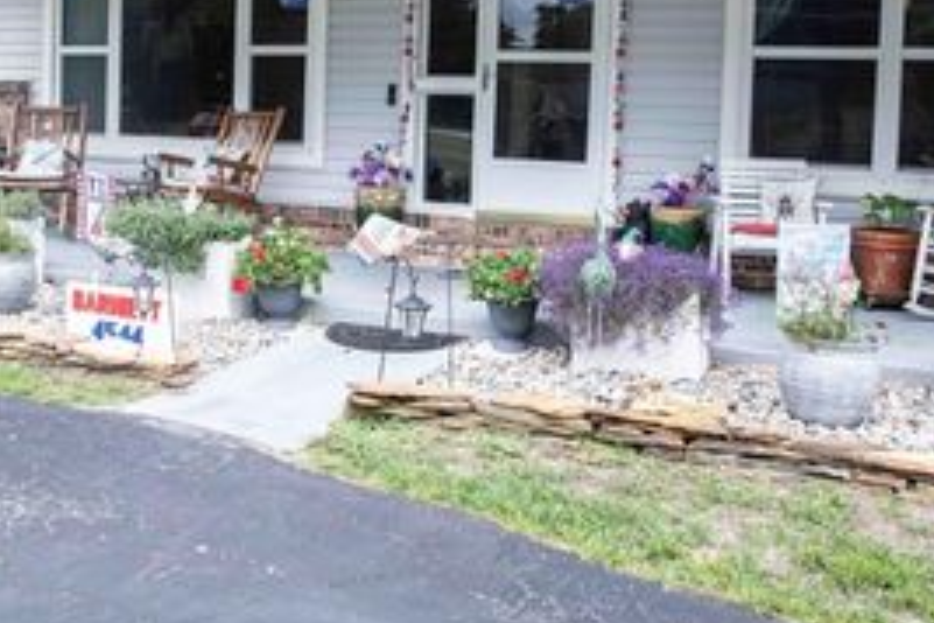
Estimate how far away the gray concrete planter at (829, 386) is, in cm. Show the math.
Edges: (778, 384), (880, 384)
True size ≈ 34.4 cm
Apparent size = 880 - 778 = 102 px
Focal length ≈ 1140 px
Distance from the camera = focal length · true size / apparent size = 1140 · 34.4 / 102 = 384.5 cm
